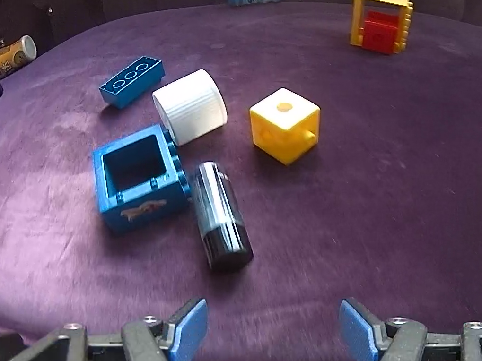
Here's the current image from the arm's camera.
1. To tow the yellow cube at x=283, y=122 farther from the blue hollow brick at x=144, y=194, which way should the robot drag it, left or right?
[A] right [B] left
A
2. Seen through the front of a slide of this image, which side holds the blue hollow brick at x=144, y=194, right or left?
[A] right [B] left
B
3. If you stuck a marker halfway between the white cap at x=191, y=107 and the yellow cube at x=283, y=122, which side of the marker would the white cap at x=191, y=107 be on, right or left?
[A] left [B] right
A
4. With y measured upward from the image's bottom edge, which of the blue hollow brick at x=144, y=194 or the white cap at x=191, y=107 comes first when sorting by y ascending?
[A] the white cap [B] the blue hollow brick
B
